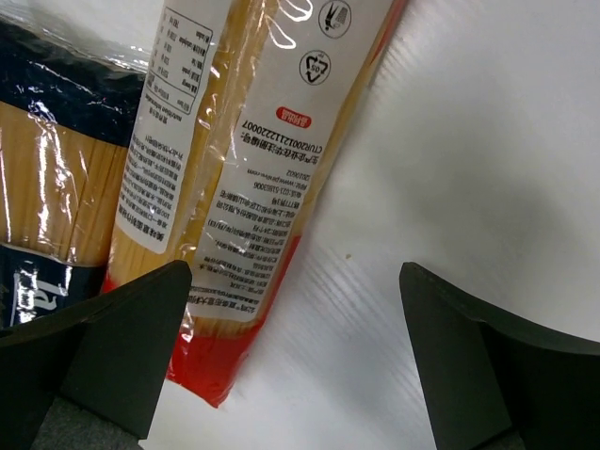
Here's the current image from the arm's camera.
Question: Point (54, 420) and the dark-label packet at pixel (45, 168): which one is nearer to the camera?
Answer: Looks like point (54, 420).

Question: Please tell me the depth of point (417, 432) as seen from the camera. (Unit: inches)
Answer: 7.5 inches or so.

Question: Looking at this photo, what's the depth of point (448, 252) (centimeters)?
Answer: It's 15.7 centimeters away.

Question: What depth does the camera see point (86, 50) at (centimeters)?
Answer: Roughly 16.6 centimeters.

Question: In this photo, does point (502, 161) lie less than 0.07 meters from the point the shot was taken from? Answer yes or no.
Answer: no

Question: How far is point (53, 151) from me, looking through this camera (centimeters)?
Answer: 16.1 centimeters, roughly.

